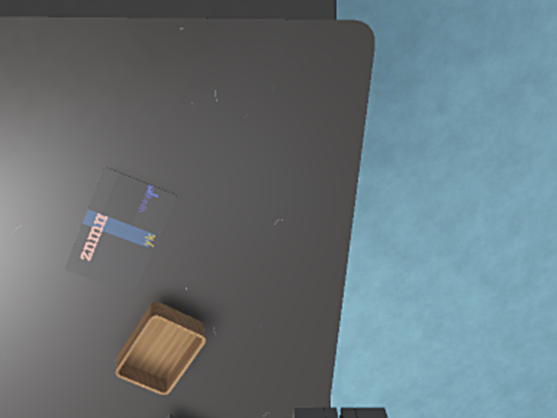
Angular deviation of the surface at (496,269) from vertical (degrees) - 90 degrees
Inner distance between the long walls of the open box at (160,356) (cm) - 4.3 cm
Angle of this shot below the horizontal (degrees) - 65 degrees
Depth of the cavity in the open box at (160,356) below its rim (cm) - 1.8 cm
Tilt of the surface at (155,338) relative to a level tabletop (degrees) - 0 degrees
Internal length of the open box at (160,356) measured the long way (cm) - 6.0 cm
